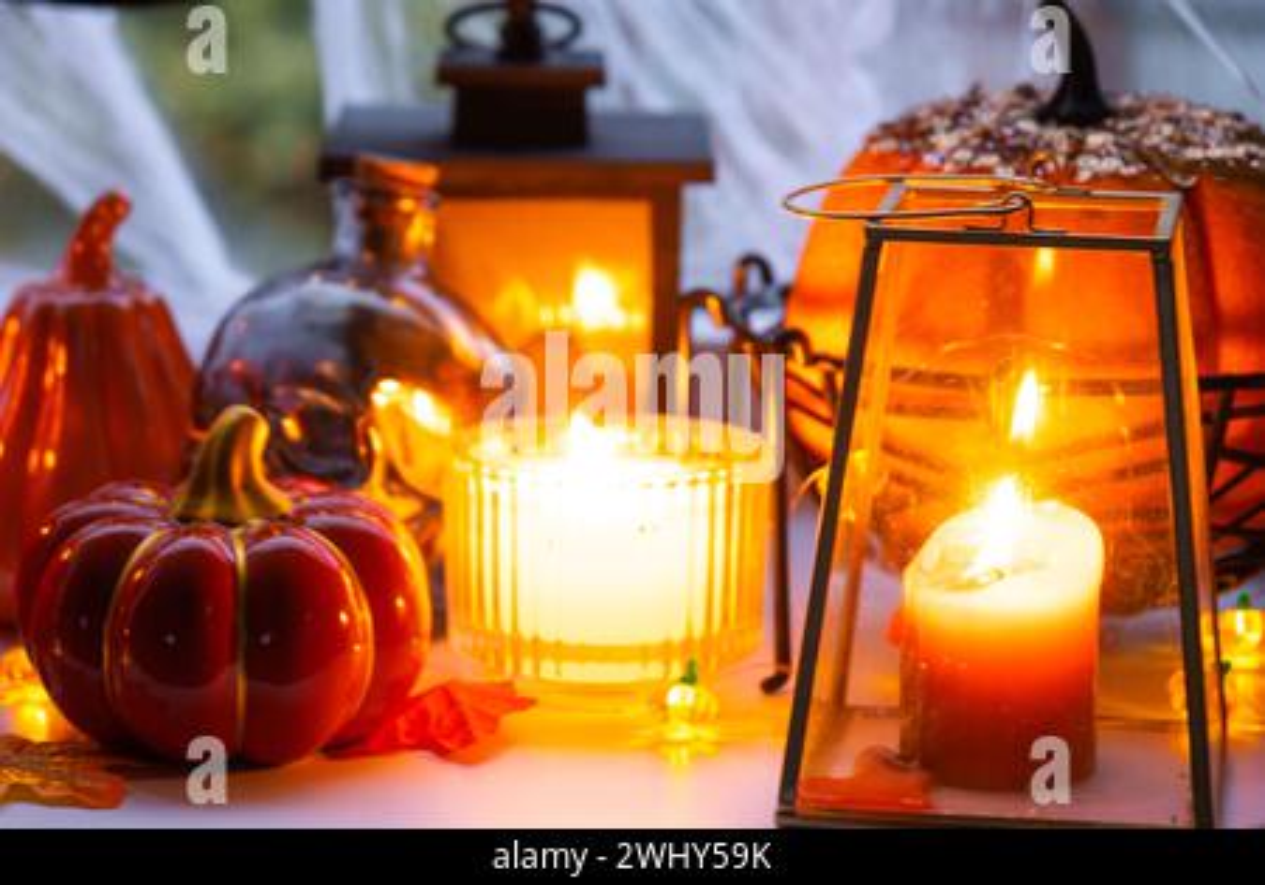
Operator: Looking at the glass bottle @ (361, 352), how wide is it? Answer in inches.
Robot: 4.4
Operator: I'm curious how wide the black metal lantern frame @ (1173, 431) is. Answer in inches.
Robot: 3.9
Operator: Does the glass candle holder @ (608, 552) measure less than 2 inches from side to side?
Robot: no
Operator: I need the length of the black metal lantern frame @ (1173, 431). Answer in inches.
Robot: 6.9
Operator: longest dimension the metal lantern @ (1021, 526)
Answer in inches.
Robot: 7.1
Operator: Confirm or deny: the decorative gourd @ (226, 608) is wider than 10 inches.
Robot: no
